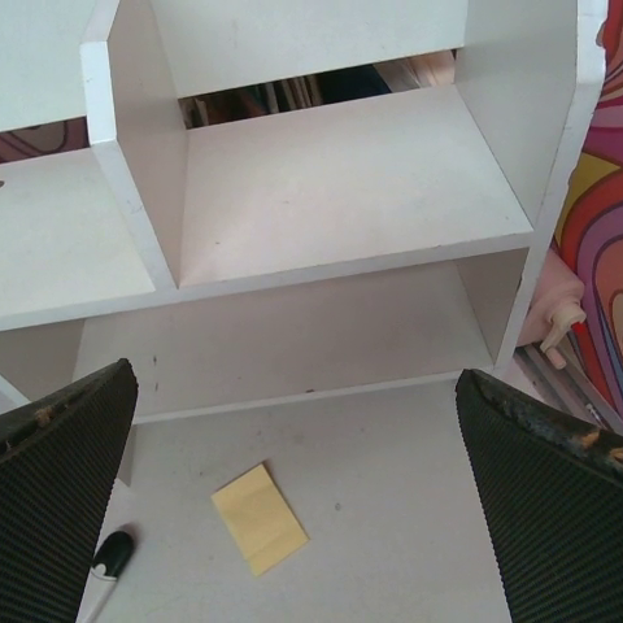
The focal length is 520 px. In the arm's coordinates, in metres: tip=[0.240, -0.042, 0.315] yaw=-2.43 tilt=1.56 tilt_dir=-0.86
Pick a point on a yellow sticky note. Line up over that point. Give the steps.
Yellow sticky note: at (266, 531)
Going straight down, the gripper lands at: (358, 594)
Error right in the image ≈ -0.072 m
Error up in the image ≈ 0.048 m
Image right, in the arm's axes = (cos(yaw), sin(yaw)) = (cos(-2.43), sin(-2.43)) = (-0.757, -0.653)
Image up, in the arm's axes = (-sin(yaw), cos(yaw)) = (0.653, -0.757)
Move = error right × image right + error up × image up = -0.072 × (-0.757, -0.653) + 0.048 × (0.653, -0.757) = (0.086, 0.011) m
Target = tip + move = (0.240, -0.042) + (0.086, 0.011) = (0.326, -0.031) m
Distance to move = √(0.086² + 0.011²) = 0.087 m
Already lined up (within 0.02 m)? 0.087 ≥ 0.02, so no
